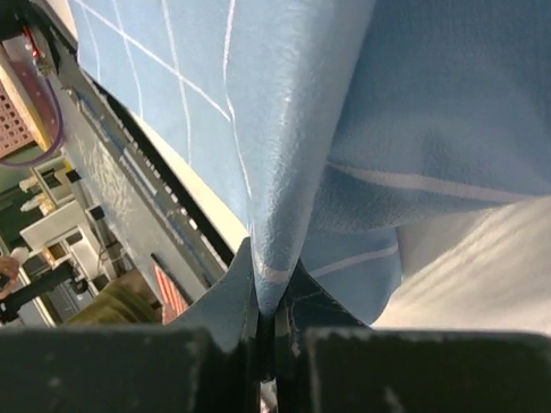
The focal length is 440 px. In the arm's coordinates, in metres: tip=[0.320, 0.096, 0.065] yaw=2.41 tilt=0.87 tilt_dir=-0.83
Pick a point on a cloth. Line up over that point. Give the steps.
Cloth: pixel (484, 36)
Spot straight below the gripper: (378, 167)
Offset right in the image: about 0.023 m
Offset up in the image: about 0.065 m
Image right, in the arm's axes = (cos(yaw), sin(yaw)) = (cos(2.41), sin(2.41)) = (-0.744, 0.668)
Image up, in the arm's axes = (-sin(yaw), cos(yaw)) = (-0.668, -0.744)
Move = offset right * image right + offset up * image up = 0.023 * (-0.744, 0.668) + 0.065 * (-0.668, -0.744) = (-0.061, -0.033) m
New position = tip + move = (0.320, 0.096) + (-0.061, -0.033) = (0.259, 0.063) m
Length of the move = sqrt((-0.061)^2 + (-0.033)^2) = 0.069 m
Already lined up (within 0.02 m)? 0.069 >= 0.02, so no
